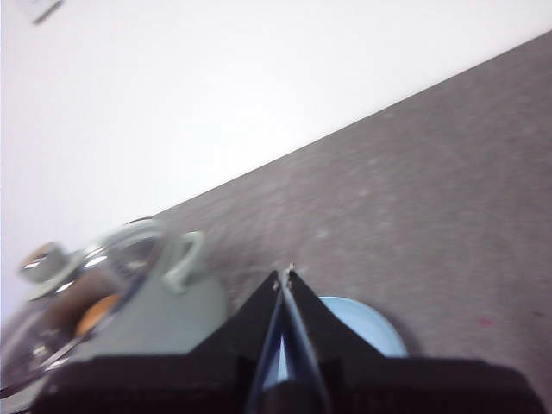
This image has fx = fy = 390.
**Question:** Of the two, pixel x=512, y=296 and pixel x=190, y=61, which one is farther back?
**Answer:** Pixel x=190, y=61 sits farther back.

**Question:** Work out how far pixel x=37, y=35 is from the camera's viewpoint. Give it in centimetres.
**Answer:** About 77.7 cm.

**Question:** Taking 70 cm as the threshold, is pixel x=397, y=226 beyond it from the camera? (yes/no)
**Answer:** no

**Question:** Quick sanity check: pixel x=72, y=354 more than 46 cm out from the camera? (yes/no)
**Answer:** no

**Question:** is pixel x=98, y=31 further away than 36 cm from cam
(yes/no)
**Answer:** yes

**Question:** What's the distance to pixel x=519, y=313 from the camera position in centimetres?
**Answer:** 29.5 cm.

